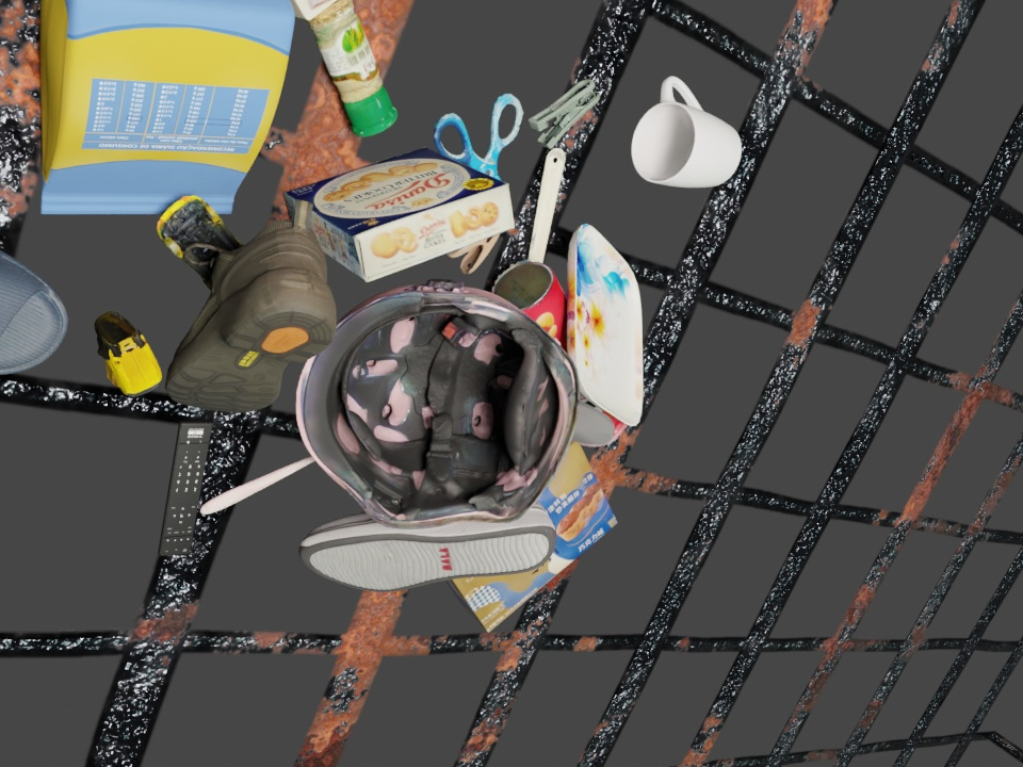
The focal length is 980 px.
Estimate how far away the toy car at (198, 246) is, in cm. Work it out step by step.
Opposite edges: (171, 203), (226, 255)
True size parallel to the image plane ≈ 6.3 cm
Apparent size = sqrt((226 - 171)^2 + (255 - 203)^2) = 76 px
Distance = focal length * true size / apparent size = 980 * 6.3 / 76 = 81.2 cm
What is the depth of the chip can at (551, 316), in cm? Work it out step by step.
Opposite edges: (513, 264), (611, 442)
True size parallel to the image plane ≈ 21.3 cm
Apparent size = sqrt((611 - 513)^2 + (442 - 264)^2) = 203 px
Distance = focal length * true size / apparent size = 980 * 21.3 / 203 = 102.8 cm
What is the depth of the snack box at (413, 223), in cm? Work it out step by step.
Opposite edges: (319, 245), (506, 183)
True size parallel to the image plane ≈ 16.6 cm
Apparent size = sqrt((506 - 319)^2 + (245 - 183)^2) = 197 px
Distance = focal length * true size / apparent size = 980 * 16.6 / 197 = 82.6 cm
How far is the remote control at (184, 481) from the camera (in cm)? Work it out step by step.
Opposite edges: (196, 423), (173, 555)
True size parallel to the image plane ≈ 12.6 cm
Apparent size = sqrt((196 - 173)^2 + (555 - 423)^2) = 134 px
Distance = focal length * true size / apparent size = 980 * 12.6 / 134 = 92.1 cm
